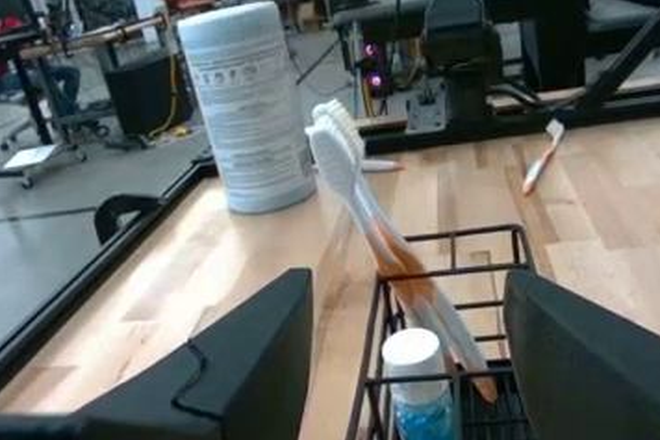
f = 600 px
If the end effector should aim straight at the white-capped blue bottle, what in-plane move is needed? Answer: To line the gripper up with the white-capped blue bottle, it should move 1.3 centimeters to the right and 8.8 centimeters down.
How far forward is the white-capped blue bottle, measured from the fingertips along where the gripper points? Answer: The along-axis distance from the fingertips to the white-capped blue bottle works out to 10.3 centimeters.
